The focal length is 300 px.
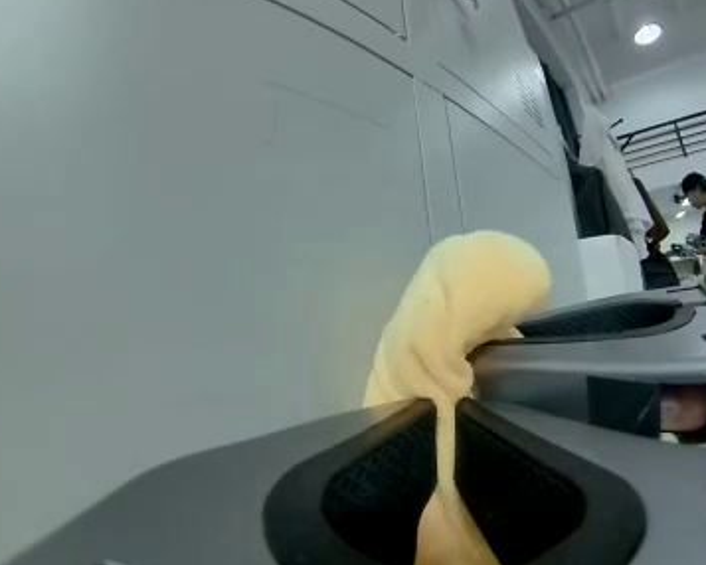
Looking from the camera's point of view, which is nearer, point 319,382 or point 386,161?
point 319,382

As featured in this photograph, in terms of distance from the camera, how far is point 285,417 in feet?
0.326

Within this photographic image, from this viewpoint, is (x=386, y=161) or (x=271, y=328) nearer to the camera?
(x=271, y=328)

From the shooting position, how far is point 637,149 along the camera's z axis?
3713mm

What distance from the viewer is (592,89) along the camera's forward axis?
3968mm

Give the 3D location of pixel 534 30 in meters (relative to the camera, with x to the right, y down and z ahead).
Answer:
(2.354, -3.648, 2.852)

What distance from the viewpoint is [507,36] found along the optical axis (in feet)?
0.958

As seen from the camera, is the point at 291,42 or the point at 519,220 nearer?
the point at 291,42

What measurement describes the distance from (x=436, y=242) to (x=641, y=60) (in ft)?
23.115

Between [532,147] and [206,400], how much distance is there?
351mm

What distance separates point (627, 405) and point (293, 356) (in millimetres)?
100

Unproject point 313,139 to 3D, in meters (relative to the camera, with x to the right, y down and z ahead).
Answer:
(-0.018, -0.056, 0.115)

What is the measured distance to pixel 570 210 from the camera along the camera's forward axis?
0.328 meters

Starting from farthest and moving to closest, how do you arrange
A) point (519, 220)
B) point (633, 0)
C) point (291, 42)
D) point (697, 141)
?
1. point (697, 141)
2. point (633, 0)
3. point (519, 220)
4. point (291, 42)

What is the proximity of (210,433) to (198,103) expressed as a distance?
0.102 m

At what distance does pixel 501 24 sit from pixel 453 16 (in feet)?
0.581

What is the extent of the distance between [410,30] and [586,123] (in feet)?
4.454

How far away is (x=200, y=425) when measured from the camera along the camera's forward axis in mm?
85

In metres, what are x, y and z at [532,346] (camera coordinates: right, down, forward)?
(0.057, 0.022, 0.085)

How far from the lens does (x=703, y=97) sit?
237.7 centimetres

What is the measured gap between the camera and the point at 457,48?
0.644ft

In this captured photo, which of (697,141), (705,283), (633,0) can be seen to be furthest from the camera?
(697,141)

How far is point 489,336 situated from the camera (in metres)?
0.098
